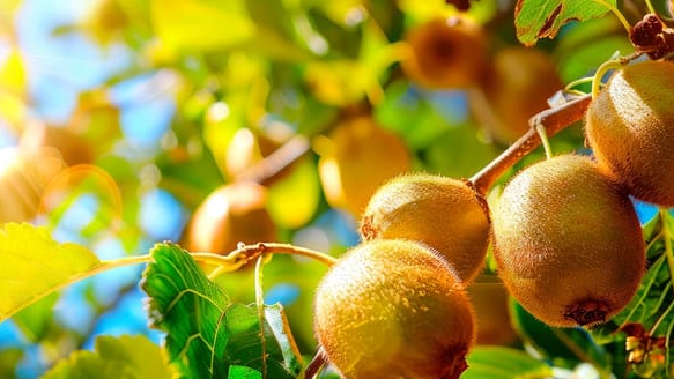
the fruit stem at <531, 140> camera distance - 52.5 centimetres
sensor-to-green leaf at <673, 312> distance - 56.1 centimetres
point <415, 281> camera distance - 45.1 centimetres
